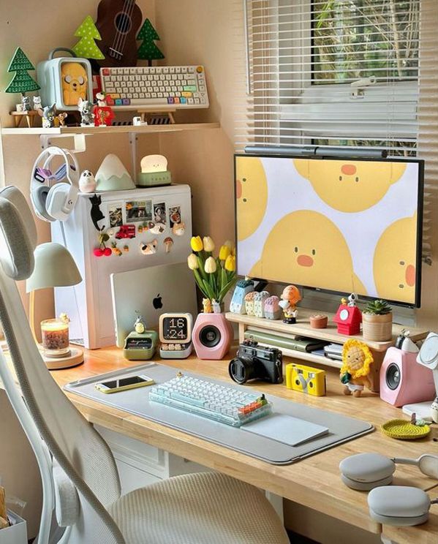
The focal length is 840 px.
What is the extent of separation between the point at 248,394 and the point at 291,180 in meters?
0.67

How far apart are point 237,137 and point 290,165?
1.24 ft

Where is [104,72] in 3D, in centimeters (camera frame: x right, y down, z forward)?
(-35, -62, 260)

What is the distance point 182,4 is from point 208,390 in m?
1.38

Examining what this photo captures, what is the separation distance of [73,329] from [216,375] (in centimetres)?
56

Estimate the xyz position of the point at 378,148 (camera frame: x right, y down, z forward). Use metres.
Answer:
(0.42, -0.33, 2.22)

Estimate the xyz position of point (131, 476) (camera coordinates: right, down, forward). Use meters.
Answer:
(-0.23, 0.55, 2.26)

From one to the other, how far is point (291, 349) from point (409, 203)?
20.2 inches

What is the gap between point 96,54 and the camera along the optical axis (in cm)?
261

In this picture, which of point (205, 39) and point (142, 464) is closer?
point (142, 464)

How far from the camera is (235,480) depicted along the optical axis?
201 cm

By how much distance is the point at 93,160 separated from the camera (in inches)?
108

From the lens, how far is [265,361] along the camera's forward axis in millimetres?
2195

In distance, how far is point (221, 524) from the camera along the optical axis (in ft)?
6.10

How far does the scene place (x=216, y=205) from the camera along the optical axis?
9.11ft

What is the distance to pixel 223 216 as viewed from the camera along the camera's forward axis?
2758mm

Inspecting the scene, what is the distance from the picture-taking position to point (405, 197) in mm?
2099

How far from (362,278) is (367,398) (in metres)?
0.34

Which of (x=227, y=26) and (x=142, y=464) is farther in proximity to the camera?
(x=227, y=26)

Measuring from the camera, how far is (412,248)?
211 centimetres
